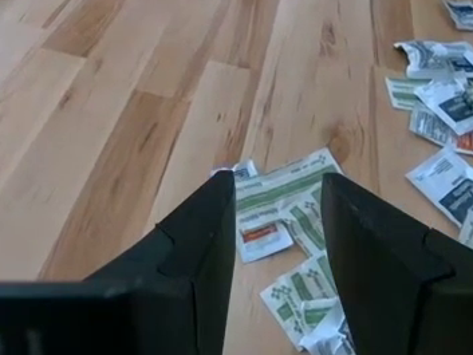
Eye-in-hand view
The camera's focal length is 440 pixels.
Is the claim 'the white-grey packet at <469, 16> is nearer the camera than the small white packet at <450, 182>' true?
[A] yes
[B] no
[B]
Is it false that the white-grey packet at <469, 16> is closer to the camera than the small white packet at <450, 182>?
[A] no
[B] yes
[B]
